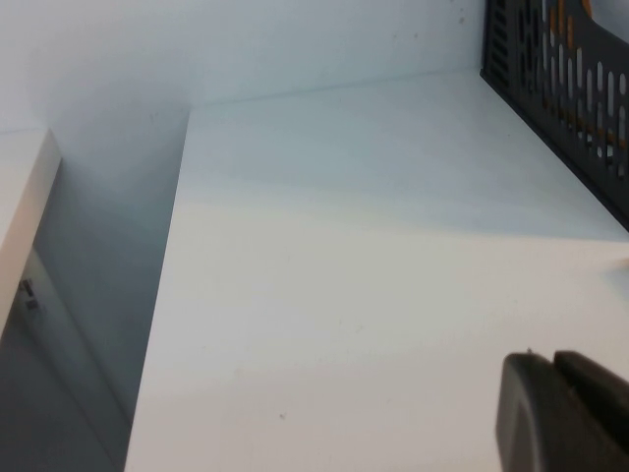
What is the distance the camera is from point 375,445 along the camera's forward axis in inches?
11.72

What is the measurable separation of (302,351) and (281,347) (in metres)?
0.013

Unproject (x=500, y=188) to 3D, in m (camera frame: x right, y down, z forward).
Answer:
(0.143, -0.042, 0.450)

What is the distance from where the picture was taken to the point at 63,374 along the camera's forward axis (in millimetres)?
738

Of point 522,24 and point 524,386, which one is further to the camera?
point 522,24

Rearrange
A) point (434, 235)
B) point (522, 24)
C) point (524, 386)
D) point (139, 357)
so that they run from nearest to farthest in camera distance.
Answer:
point (524, 386) < point (434, 235) < point (522, 24) < point (139, 357)

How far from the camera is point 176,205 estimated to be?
0.484 metres

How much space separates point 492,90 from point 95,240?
47.5 centimetres

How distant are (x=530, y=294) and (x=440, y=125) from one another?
21.6 centimetres

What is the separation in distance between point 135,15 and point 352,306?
360mm

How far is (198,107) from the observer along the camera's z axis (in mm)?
614

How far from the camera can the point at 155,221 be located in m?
0.702

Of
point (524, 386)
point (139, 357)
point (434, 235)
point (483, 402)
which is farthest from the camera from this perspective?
point (139, 357)

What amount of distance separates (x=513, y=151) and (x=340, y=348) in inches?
9.54

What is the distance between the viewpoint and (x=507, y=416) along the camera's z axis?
0.357 ft

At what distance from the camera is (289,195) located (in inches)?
18.78

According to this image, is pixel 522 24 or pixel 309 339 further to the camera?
pixel 522 24

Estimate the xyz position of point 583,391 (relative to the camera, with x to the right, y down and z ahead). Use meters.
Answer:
(0.042, 0.023, 0.094)

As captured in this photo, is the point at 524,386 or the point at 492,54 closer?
the point at 524,386

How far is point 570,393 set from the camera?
0.304ft

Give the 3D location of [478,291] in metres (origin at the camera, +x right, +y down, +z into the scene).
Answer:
(0.104, 0.030, 0.371)

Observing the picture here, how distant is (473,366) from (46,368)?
0.578m

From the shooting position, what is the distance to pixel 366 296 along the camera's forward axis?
380 mm
